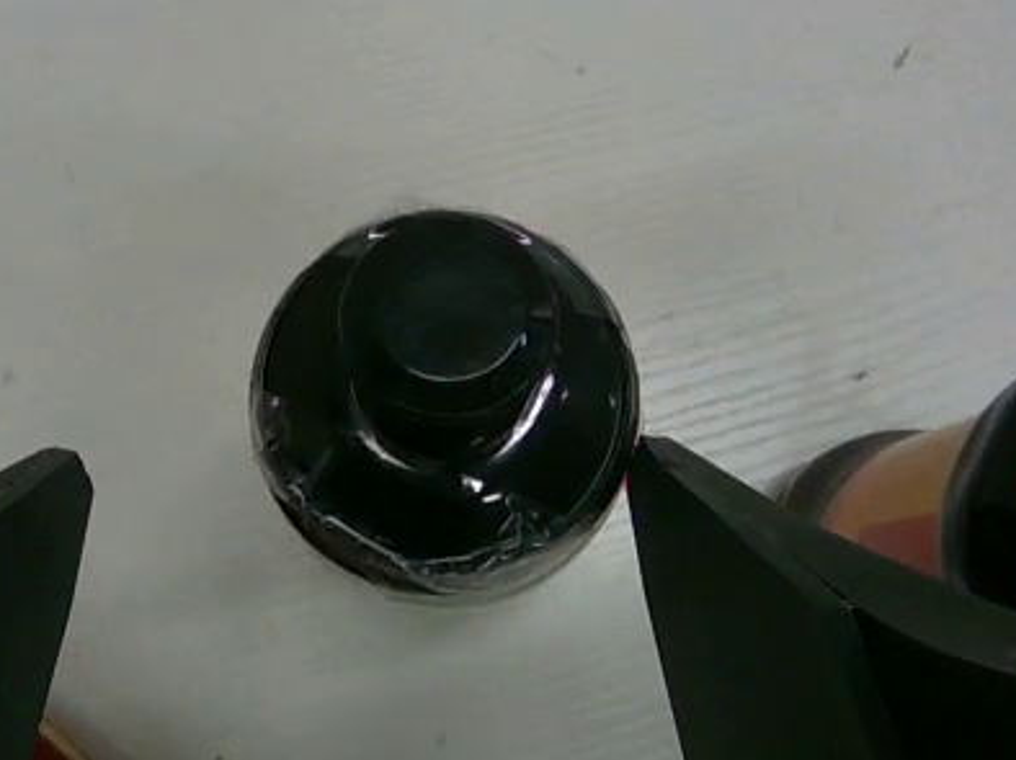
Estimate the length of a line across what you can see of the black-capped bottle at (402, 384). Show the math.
True span ≈ 5.7 cm
Edges: (267, 325), (623, 483)
Span in the image = √((623 − 267)² + (483 − 325)²) = 389 px
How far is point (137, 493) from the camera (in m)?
0.26
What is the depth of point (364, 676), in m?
0.24
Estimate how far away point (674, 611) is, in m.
0.13
